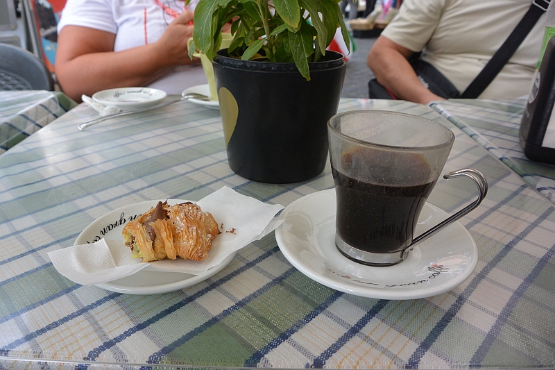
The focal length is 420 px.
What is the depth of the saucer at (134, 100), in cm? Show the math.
Endpoints: (94, 100), (166, 93)
True span ≈ 11.8 cm
Span in the image = √((166 − 94)² + (100 − 93)²) = 72 px
Distance from the camera = focal length × true span ÷ span in the image = 420 × 11.8 ÷ 72 = 68.8 cm
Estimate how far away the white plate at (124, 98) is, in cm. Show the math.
Endpoints: (91, 97), (165, 97)
True span ≈ 12.0 cm
Span in the image = 165 − 91 = 74 px
Distance from the camera = focal length × true span ÷ span in the image = 420 × 12.0 ÷ 74 = 68.1 cm
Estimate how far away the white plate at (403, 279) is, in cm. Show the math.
Endpoints: (275, 232), (477, 262)
True span ≈ 16.4 cm
Span in the image = √((477 − 275)² + (262 − 232)²) = 204 px
Distance from the camera = focal length × true span ÷ span in the image = 420 × 16.4 ÷ 204 = 33.8 cm
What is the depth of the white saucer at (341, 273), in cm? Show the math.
Endpoints: (274, 233), (477, 262)
True span ≈ 16.4 cm
Span in the image = √((477 − 274)² + (262 − 233)²) = 205 px
Distance from the camera = focal length × true span ÷ span in the image = 420 × 16.4 ÷ 205 = 33.6 cm
